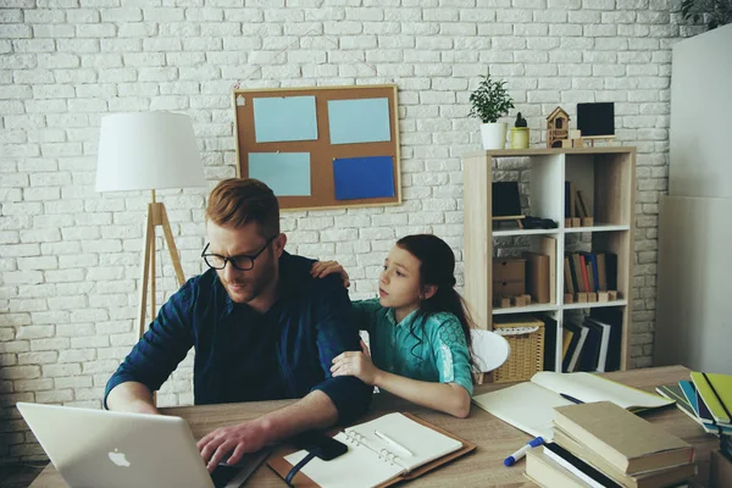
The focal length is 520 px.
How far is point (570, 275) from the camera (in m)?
3.027
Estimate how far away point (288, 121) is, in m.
3.035
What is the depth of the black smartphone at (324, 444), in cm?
118.0
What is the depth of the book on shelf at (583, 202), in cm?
302.0
